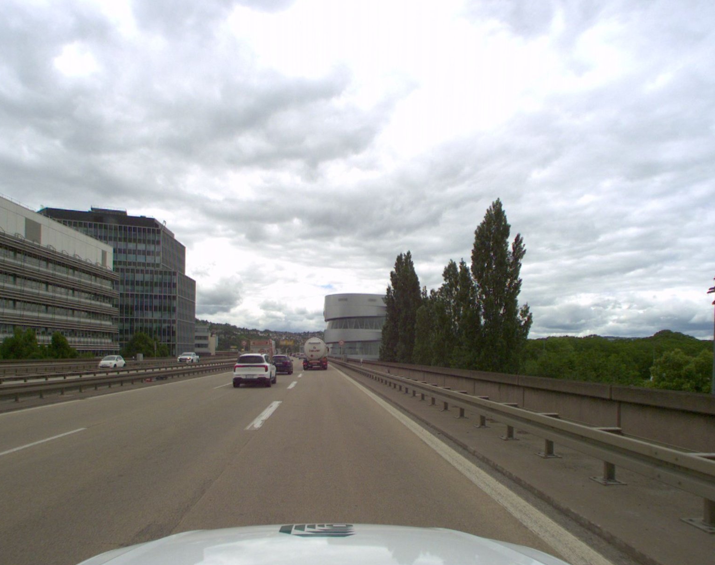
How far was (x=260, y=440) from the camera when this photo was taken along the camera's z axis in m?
7.63

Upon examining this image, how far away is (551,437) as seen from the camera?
5.71 metres

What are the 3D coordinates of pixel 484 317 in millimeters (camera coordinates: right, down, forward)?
(10939, 3198, 40802)

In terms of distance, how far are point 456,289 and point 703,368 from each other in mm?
23091

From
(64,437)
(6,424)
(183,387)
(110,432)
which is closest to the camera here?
(64,437)

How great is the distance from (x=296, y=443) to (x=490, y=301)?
35.8 meters

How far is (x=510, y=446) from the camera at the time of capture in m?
7.00

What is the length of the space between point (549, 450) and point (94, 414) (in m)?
11.0

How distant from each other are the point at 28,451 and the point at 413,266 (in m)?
68.2

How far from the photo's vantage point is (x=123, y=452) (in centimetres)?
656

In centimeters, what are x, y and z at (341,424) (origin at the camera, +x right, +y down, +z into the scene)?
(-36, 308, 959)

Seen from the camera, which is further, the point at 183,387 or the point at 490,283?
the point at 490,283

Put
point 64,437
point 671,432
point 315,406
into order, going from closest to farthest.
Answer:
point 671,432
point 64,437
point 315,406

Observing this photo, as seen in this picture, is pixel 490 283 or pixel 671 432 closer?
pixel 671 432

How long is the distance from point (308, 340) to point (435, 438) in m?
38.1

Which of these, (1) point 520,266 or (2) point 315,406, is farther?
(1) point 520,266

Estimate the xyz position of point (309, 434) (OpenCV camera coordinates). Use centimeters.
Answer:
(-93, 292, 840)

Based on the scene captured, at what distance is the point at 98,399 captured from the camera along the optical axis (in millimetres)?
15306

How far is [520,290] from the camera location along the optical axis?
42016 mm

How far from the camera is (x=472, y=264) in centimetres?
4383

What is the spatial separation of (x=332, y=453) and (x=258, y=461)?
1.18 metres

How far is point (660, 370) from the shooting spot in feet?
151

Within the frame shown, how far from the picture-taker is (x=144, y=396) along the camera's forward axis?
16.4 metres
